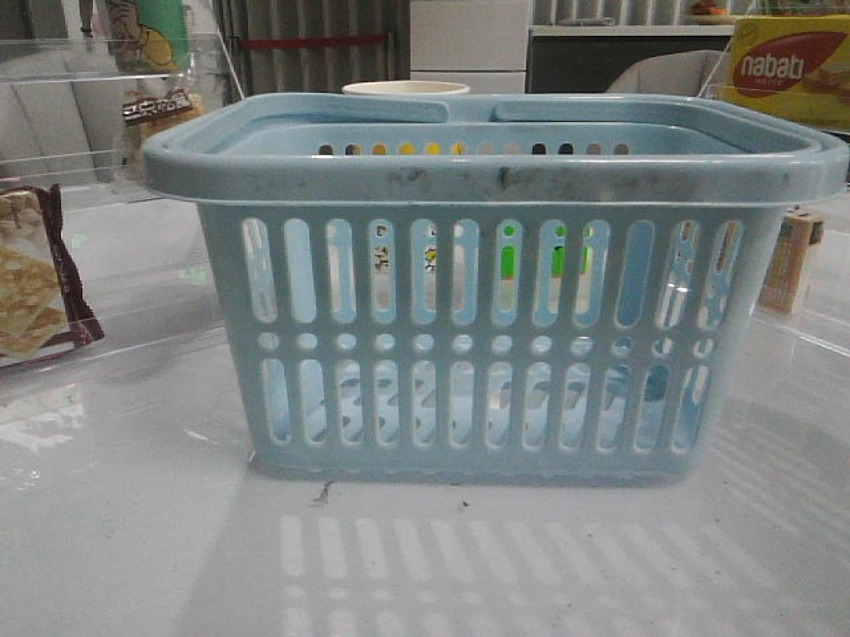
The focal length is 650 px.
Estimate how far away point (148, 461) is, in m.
0.382
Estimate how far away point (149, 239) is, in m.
0.767
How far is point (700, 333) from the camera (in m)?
0.310
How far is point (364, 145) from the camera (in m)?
0.468
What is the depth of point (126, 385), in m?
0.460
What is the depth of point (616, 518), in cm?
33.6
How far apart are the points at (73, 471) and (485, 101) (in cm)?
35.5
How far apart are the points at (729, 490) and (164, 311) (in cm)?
45.9
